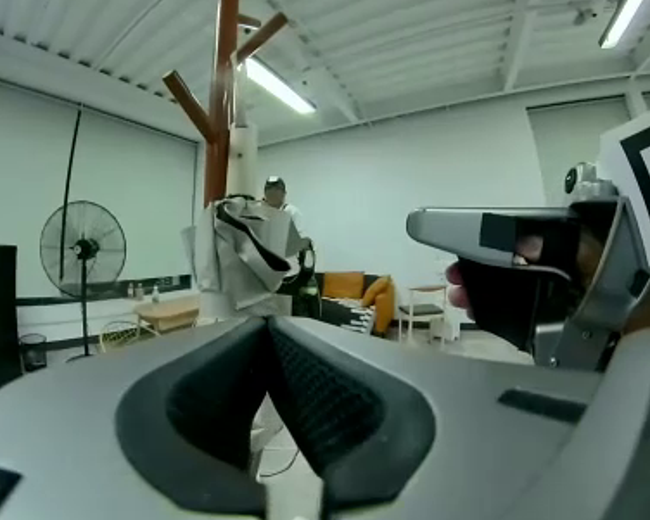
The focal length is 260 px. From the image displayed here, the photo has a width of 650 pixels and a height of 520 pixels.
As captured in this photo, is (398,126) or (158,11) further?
(398,126)

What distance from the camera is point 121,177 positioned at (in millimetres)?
2752

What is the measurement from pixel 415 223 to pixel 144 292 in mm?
4155

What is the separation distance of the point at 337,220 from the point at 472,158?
217.9cm

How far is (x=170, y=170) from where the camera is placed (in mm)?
3442

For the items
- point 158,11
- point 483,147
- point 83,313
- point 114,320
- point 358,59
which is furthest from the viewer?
point 483,147

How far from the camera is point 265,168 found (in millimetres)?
4560

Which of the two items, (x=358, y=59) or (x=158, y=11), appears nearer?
(x=158, y=11)

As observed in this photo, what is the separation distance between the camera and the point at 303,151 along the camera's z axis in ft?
13.926

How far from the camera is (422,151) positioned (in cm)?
359.3

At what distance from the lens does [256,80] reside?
2086 mm

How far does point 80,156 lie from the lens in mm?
2171

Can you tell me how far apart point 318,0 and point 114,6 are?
188.3cm

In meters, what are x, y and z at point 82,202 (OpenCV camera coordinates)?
(-2.271, -0.418, 1.770)

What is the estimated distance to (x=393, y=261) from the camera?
3.873 meters

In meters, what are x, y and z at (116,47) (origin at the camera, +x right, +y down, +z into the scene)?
(-2.152, -2.173, 1.573)

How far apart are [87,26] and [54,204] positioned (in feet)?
6.914

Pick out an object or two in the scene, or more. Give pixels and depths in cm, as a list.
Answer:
- rack (225,78): 28.7 cm
